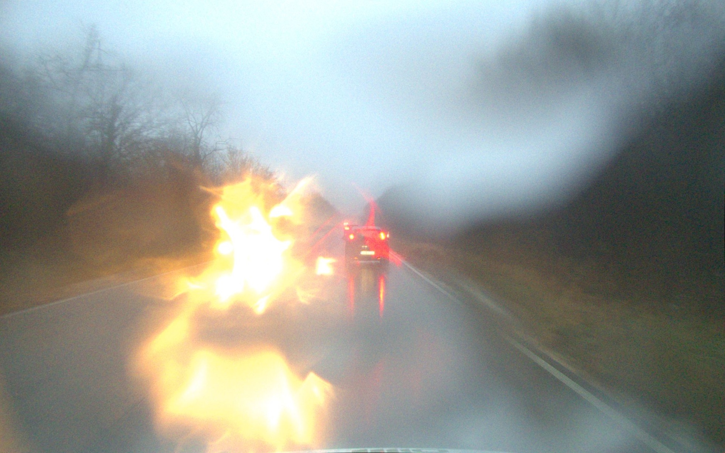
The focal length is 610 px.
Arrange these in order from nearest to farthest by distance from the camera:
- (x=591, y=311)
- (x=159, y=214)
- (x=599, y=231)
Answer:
(x=591, y=311) → (x=599, y=231) → (x=159, y=214)

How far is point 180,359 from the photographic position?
22.3ft

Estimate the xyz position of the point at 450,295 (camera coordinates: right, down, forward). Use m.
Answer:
(1.85, 1.55, 13.75)

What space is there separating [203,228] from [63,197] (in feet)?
63.3

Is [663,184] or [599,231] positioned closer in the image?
[663,184]

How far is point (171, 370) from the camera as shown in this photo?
6454 mm

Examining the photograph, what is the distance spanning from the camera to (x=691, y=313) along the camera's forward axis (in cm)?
1240

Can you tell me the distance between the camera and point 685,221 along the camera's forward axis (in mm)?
13585

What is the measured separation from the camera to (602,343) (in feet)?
25.0

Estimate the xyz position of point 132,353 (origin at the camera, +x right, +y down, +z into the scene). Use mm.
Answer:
(-2747, 1452, 7101)

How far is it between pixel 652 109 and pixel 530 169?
46.2 ft

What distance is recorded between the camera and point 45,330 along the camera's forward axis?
8697 millimetres

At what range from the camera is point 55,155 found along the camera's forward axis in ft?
74.4

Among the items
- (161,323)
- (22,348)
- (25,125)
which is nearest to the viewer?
(22,348)

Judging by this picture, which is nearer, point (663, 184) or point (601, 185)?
point (663, 184)

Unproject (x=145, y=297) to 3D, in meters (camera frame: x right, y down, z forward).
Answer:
(-4.60, 1.47, 12.61)

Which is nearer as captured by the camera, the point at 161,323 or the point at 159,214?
the point at 161,323

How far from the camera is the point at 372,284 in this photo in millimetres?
21856

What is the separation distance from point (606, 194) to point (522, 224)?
8651mm

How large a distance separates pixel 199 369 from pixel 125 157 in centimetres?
2851

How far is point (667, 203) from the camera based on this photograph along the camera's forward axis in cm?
1316

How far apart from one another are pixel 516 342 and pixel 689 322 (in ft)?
13.8

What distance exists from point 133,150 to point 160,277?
16925 mm
